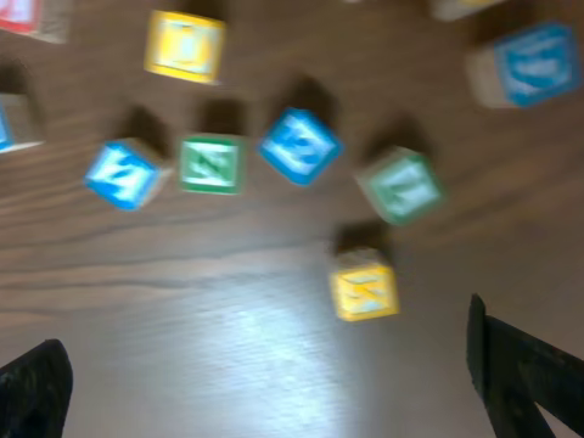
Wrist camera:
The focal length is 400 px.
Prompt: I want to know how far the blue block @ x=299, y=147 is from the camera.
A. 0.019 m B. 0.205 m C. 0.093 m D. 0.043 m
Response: B

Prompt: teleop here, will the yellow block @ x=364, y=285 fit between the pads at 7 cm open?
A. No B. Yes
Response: B

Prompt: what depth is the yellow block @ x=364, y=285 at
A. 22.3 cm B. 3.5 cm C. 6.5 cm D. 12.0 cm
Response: A

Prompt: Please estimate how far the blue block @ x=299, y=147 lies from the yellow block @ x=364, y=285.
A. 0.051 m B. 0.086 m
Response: B

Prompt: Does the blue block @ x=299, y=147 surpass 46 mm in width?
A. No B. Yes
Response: A

